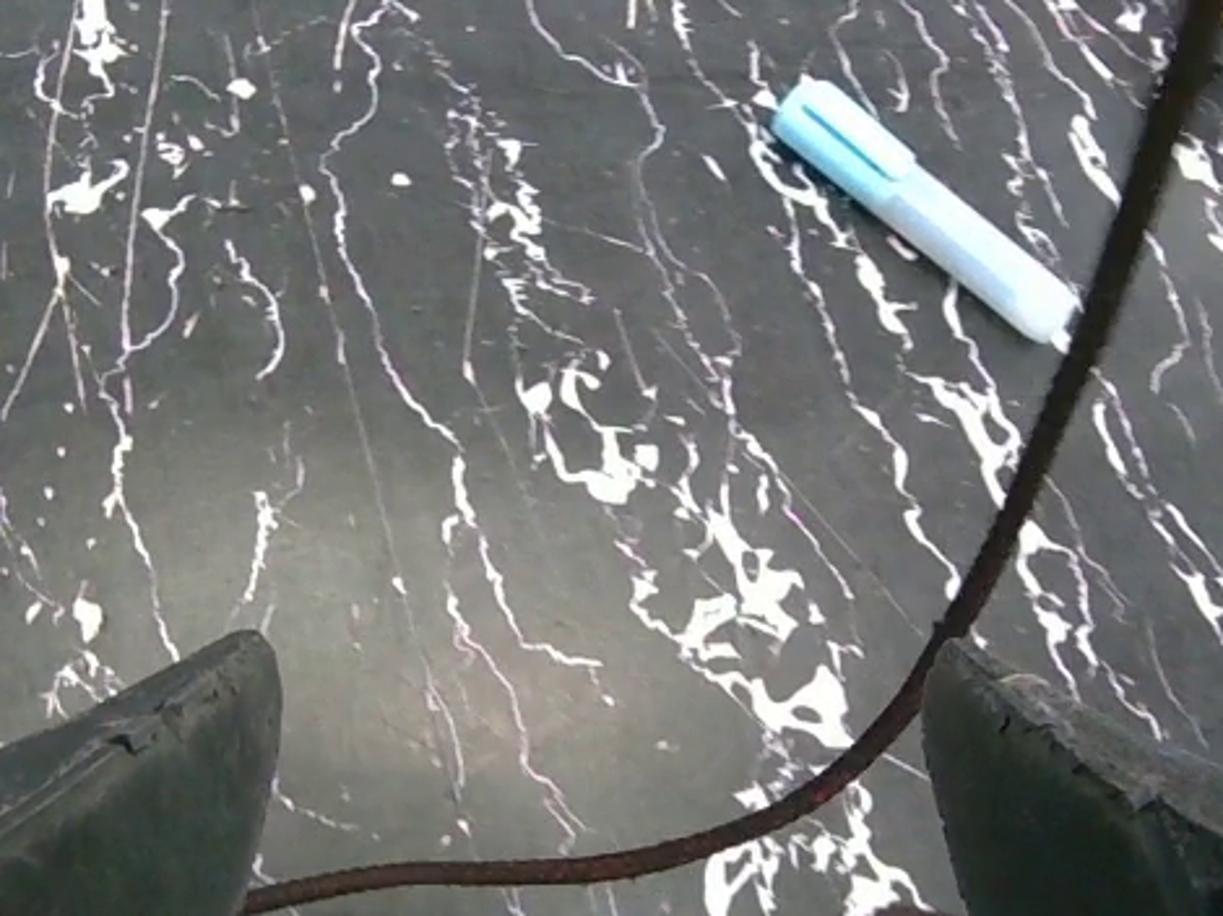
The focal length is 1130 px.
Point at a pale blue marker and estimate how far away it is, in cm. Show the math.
Location: (833, 131)
Opposite edges: (789, 97), (1065, 322)
Apparent size = √((1065 - 789)² + (322 - 97)²) = 356 px
True size ≈ 11.8 cm
Depth = focal length × true size / apparent size = 1130 × 11.8 / 356 = 37.5 cm
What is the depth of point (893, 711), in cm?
31.0
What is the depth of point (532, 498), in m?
0.296
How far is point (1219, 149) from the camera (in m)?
0.459
